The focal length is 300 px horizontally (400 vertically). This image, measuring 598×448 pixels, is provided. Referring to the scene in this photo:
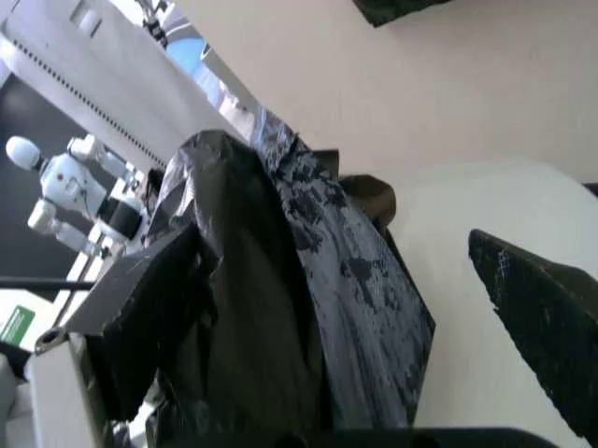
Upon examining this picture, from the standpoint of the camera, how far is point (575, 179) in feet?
1.567

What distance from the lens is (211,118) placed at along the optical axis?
133.2 centimetres

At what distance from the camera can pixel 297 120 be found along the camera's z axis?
2.506 ft
